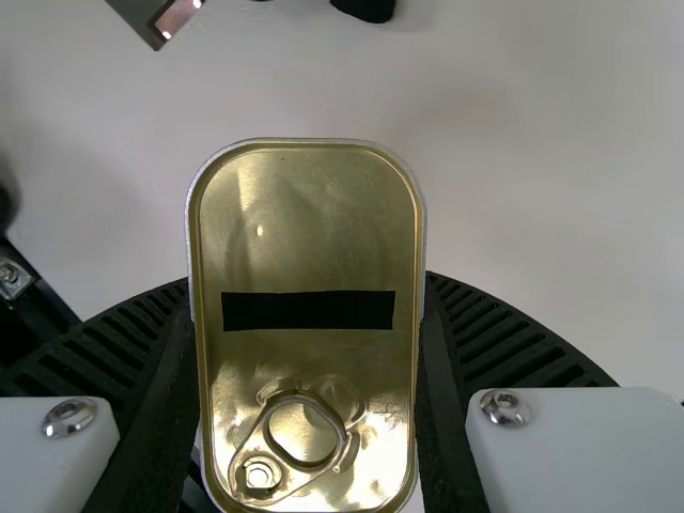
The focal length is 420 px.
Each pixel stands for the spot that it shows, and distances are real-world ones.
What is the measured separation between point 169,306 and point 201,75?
0.721 feet

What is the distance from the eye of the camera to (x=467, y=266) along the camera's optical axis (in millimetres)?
256

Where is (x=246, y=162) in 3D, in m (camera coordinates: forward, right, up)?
(0.096, -0.022, 0.021)

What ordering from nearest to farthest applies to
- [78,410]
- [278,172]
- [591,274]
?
1. [78,410]
2. [278,172]
3. [591,274]

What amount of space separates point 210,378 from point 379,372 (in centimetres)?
4.0

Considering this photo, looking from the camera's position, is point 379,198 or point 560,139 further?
point 560,139

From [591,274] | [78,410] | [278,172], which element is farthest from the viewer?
[591,274]

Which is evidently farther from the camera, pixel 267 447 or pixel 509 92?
pixel 509 92

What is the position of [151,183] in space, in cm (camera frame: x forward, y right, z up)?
(27.5, -12.6, 4.8)

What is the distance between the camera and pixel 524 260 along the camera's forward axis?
25.3 centimetres

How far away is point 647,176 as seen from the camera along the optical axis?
24.7 centimetres

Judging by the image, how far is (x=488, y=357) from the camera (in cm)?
8.1

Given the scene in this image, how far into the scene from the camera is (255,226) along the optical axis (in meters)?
0.097

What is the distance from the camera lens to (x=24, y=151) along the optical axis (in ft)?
0.926

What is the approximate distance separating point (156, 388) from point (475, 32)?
269 mm

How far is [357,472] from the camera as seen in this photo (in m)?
0.101

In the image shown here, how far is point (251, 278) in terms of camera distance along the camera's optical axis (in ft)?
0.323

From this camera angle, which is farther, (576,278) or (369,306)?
(576,278)

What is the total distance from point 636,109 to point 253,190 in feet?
0.846

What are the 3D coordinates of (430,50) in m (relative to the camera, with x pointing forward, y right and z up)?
(0.259, 0.054, 0.127)

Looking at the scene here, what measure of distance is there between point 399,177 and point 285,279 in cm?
3.5

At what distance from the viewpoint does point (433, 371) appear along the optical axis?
8.1cm

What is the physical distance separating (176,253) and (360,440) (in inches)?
8.29
